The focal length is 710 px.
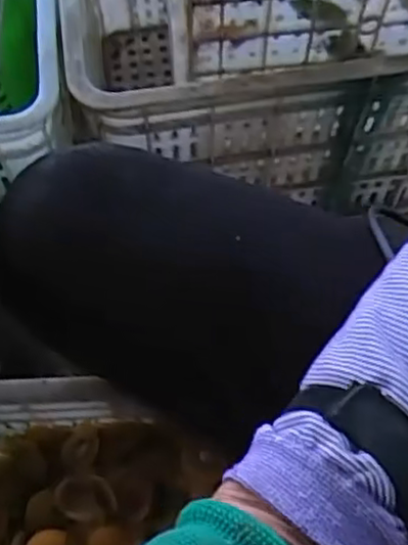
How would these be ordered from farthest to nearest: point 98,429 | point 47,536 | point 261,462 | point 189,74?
point 189,74 → point 98,429 → point 47,536 → point 261,462

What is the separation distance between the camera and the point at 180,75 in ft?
2.202

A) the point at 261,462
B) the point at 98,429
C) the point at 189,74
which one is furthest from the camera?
the point at 189,74

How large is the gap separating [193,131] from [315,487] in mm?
448

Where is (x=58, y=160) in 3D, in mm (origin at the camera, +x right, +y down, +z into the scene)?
(-75, -58, 366)

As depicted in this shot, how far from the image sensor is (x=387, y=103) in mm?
663

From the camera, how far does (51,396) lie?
49.5cm

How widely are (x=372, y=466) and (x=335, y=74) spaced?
416 millimetres

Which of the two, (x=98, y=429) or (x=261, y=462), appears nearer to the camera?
(x=261, y=462)

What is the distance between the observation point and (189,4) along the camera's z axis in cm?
57.9

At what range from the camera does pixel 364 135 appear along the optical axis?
702mm

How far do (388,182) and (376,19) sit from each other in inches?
8.19

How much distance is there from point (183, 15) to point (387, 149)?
255 millimetres

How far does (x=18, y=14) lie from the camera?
0.703 metres

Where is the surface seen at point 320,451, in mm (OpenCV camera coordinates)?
(42, 64, 253)

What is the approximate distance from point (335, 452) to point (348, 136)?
49.8cm

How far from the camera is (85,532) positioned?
472 millimetres

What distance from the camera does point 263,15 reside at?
0.599m

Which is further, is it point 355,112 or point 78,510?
point 355,112

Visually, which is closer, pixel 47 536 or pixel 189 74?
pixel 47 536

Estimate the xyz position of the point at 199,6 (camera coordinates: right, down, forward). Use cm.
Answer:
(-0.4, -21.1, 58.0)

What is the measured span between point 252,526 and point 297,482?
0.023 m

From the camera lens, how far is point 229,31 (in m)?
0.605
